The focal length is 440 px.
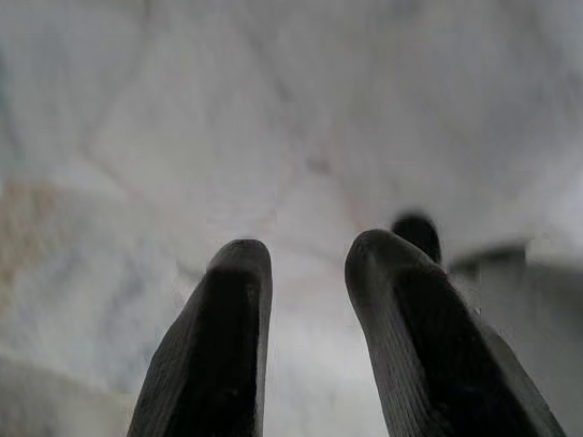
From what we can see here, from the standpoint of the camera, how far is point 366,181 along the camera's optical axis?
25.67 inches

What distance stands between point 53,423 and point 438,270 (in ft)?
3.12

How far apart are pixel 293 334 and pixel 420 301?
0.63 metres

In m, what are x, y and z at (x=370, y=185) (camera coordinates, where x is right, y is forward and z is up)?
(0.118, 0.652, 0.050)

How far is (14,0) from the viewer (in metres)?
0.83

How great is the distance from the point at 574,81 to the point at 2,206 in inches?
38.45

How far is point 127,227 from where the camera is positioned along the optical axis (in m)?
0.72

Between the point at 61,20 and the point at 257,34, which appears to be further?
the point at 61,20

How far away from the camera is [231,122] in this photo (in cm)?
67.6

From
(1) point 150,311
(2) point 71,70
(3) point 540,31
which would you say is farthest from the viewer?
(2) point 71,70

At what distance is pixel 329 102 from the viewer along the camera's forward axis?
2.145 ft

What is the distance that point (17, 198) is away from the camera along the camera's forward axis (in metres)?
0.79

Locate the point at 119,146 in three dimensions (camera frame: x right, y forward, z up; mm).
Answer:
(-299, 740, 125)

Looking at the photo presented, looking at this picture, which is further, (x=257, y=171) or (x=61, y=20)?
(x=61, y=20)

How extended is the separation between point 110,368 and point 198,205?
13.37 inches

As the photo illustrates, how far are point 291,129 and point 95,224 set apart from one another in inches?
14.86

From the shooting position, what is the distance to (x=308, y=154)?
0.66 meters

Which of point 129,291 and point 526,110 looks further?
point 129,291

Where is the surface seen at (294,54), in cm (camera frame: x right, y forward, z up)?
(0.4, 65.7, 25.0)

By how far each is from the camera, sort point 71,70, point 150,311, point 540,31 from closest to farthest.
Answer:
point 540,31 < point 150,311 < point 71,70

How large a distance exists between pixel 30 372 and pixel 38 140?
442 mm

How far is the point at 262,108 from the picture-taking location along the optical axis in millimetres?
667

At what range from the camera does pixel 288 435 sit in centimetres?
69.3
